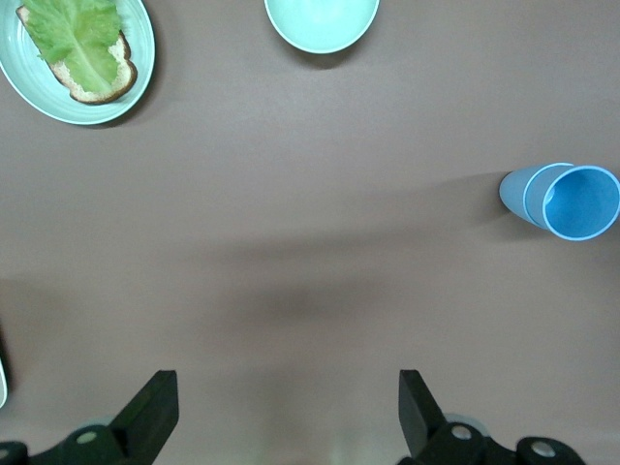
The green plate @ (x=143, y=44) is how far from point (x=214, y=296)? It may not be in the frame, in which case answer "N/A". 35 cm
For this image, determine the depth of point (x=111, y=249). 54 cm
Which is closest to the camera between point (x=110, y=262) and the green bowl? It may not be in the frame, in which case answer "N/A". the green bowl
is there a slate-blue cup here yes
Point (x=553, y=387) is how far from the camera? 60 cm
